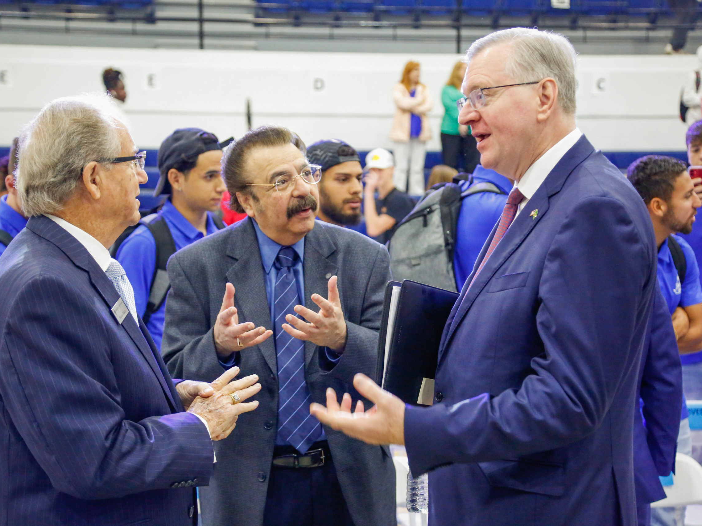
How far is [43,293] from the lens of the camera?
51.6 inches

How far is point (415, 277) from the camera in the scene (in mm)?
2982

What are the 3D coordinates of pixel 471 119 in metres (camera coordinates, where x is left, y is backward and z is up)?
(-0.27, -1.51, 0.32)

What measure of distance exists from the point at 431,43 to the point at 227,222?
7.80 m

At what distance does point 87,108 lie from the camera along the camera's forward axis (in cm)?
152

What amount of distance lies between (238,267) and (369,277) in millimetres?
399

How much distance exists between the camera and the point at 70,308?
1336mm

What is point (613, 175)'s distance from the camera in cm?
136

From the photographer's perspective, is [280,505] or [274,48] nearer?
[280,505]

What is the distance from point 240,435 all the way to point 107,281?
67cm

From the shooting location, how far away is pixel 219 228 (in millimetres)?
3580

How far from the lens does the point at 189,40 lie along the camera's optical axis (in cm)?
1091

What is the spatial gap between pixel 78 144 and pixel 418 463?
38.5 inches

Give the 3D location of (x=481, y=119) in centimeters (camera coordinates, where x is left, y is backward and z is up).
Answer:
(-28, -149, 31)

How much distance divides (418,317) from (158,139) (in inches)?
342

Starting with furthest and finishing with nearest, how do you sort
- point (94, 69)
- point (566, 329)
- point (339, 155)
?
point (94, 69) → point (339, 155) → point (566, 329)

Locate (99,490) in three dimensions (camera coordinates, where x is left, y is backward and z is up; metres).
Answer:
(0.48, -1.30, -0.43)

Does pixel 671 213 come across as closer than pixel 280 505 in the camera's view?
No

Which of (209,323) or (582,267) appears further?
(209,323)

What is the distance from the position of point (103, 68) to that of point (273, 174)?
8.32 m

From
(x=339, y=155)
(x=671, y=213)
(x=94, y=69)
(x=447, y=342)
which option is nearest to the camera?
(x=447, y=342)

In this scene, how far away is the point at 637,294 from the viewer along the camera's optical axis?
4.10 ft

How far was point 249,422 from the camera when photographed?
1941mm
